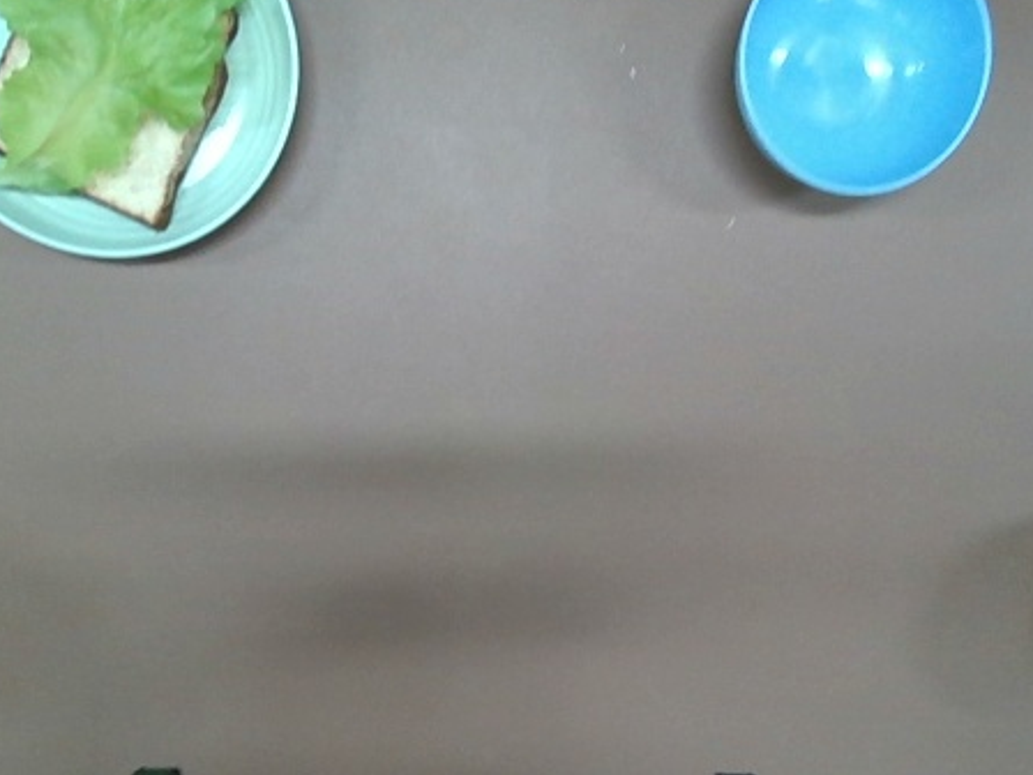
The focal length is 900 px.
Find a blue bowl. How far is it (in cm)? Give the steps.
Pixel: (865, 35)
Endpoints: (755, 0), (978, 111)
Size in pixels = √((978 − 755)² + (111 − 0)²) = 249 px
Physical size ≈ 13.5 cm
Distance = focal length × physical size / size in pixels = 900 × 13.5 / 249 = 48.8 cm
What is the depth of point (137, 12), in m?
0.443
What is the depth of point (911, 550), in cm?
56.3
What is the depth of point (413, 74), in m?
0.487
